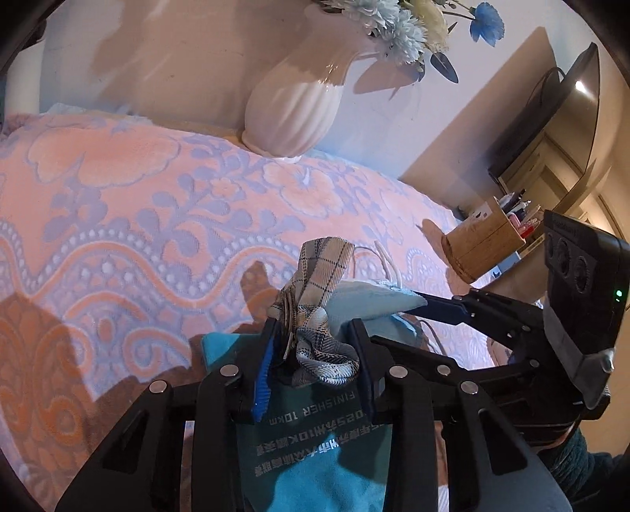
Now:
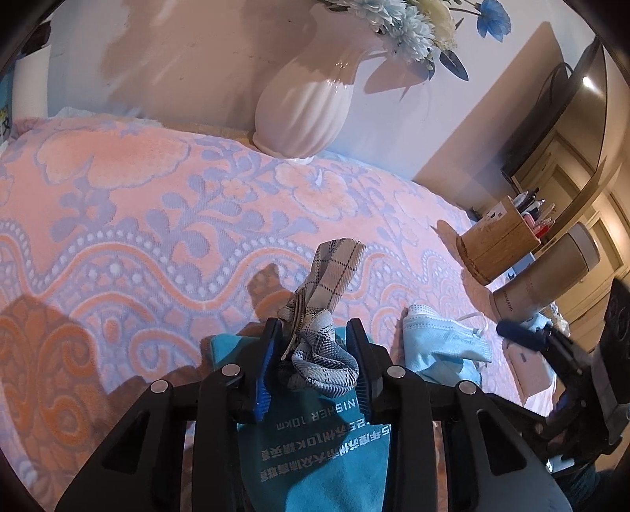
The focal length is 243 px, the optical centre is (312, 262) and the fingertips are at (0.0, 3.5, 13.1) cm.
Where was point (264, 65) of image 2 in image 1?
[254, 64]
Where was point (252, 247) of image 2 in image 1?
[241, 246]
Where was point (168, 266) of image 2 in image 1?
[159, 265]
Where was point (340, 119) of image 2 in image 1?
[329, 118]
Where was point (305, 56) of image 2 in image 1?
[297, 56]
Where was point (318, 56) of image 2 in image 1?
[309, 56]
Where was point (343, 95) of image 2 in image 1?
[333, 95]
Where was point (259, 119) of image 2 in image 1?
[248, 117]
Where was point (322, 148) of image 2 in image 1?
[310, 147]
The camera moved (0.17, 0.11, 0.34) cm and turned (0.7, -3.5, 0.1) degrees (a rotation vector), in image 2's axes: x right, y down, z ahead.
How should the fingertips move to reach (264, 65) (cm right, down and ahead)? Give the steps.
Match in image 1: (254, 64)
Lens distortion: too large to triangulate
Estimated depth ≈ 19.8 cm
Right of the camera ≈ -5.3 cm
Down from the camera ≈ -21.7 cm
From the fingertips = (right, down, depth) − fingertips = (-5.3, -21.7, 19.8) − (0.0, 3.5, 13.1) = (-5.3, -25.2, 6.7) cm
Is that point where the fingertips would close? no
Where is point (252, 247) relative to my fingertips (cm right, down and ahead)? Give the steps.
Match in image 1: (241, 246)
Lens distortion: small
With the camera's turn undone = (241, 246) rotated by (-0.7, 3.5, -0.1) degrees = (257, 249)
Disparity in x = 257 − 252 = 5 px, too small to triangulate
Estimated depth ≈ 15.0 cm
Right of the camera = (x − centre x) × depth ÷ focal length = (252 − 312) × 15.0 ÷ 243 = -3.7 cm
Down from the camera = (y − centre y) × depth ÷ focal length = (247 − 262) × 15.0 ÷ 243 = -0.9 cm
From the fingertips = (right, down, depth) − fingertips = (-3.7, -0.9, 15.0) − (0.0, 3.5, 13.1) = (-3.7, -4.4, 1.9) cm
Is that point where the fingertips would close? no
